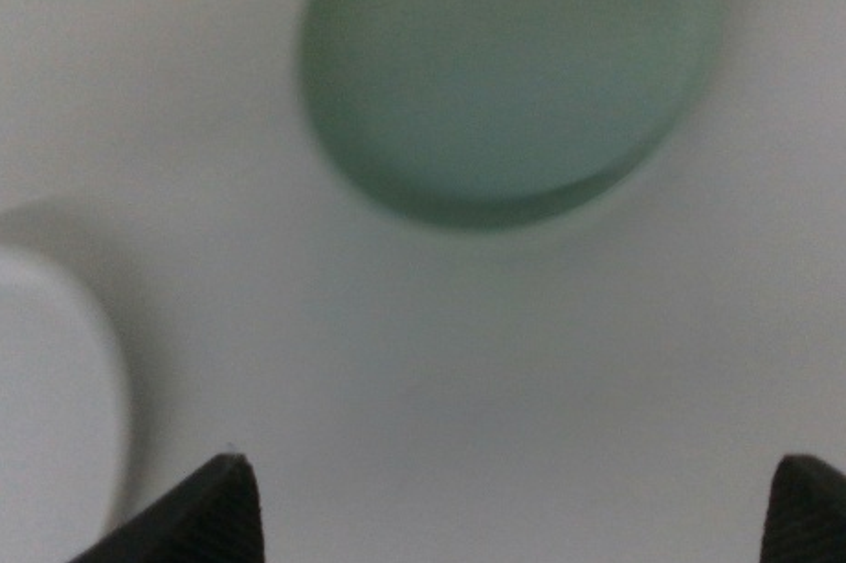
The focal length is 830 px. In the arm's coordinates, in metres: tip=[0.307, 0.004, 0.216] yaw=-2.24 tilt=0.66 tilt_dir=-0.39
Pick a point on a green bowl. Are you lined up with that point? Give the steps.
Green bowl: pixel (512, 87)
Spot straight below the gripper: (601, 537)
Offset right in the image ~ -0.029 m
Offset up in the image ~ 0.193 m
Image right, in the arm's axes = (cos(yaw), sin(yaw)) = (cos(-2.24), sin(-2.24)) = (-0.620, -0.784)
Image up, in the arm's axes = (-sin(yaw), cos(yaw)) = (0.784, -0.620)
Move = offset right * image right + offset up * image up = -0.029 * (-0.620, -0.784) + 0.193 * (0.784, -0.620) = (0.169, -0.097) m
Target = tip + move = (0.307, 0.004) + (0.169, -0.097) = (0.476, -0.093) m
Length of the move = sqrt(0.169**2 + (-0.097)**2) = 0.195 m
Lined up (within 0.02 m)? 0.195 >= 0.02, so no
